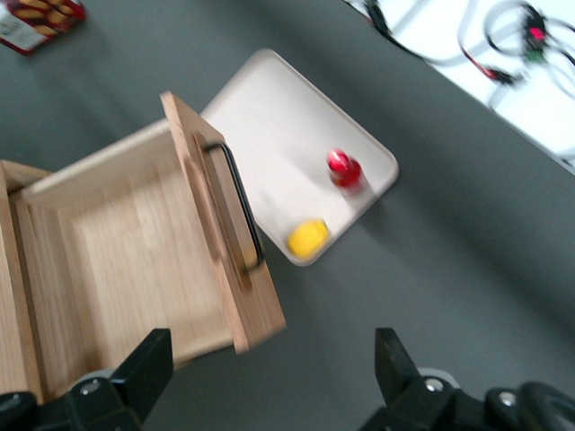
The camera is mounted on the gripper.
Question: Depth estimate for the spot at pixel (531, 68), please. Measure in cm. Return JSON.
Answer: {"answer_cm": 57.8}

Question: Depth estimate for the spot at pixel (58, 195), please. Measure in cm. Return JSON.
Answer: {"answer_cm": 49.9}

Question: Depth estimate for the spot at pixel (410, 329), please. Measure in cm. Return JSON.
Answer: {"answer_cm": 59.4}

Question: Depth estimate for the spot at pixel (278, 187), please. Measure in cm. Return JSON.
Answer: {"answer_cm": 67.5}

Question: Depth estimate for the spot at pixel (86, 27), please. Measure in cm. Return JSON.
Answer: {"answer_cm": 83.4}

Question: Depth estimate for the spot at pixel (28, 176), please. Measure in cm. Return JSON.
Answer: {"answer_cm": 49.9}

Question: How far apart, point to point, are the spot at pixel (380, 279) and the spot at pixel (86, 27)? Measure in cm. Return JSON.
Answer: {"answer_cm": 89.9}

